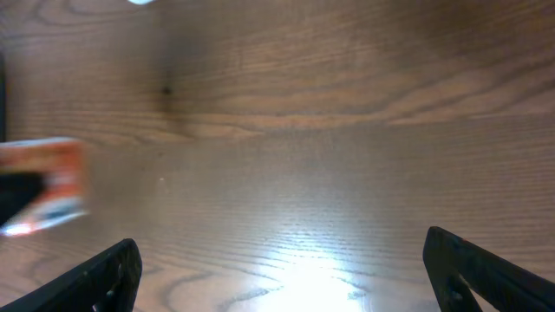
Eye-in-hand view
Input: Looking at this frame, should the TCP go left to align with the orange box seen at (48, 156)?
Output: Yes
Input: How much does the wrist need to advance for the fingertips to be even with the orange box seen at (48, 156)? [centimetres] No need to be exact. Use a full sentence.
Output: The forward distance from the fingertips along the tool axis to the orange box seen at (48, 156) is 14 centimetres.
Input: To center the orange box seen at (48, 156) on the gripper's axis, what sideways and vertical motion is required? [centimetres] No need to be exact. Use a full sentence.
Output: The sideways and vertical offset from the gripper's axis to the orange box seen at (48, 156) is 19 centimetres left and 3 centimetres down.
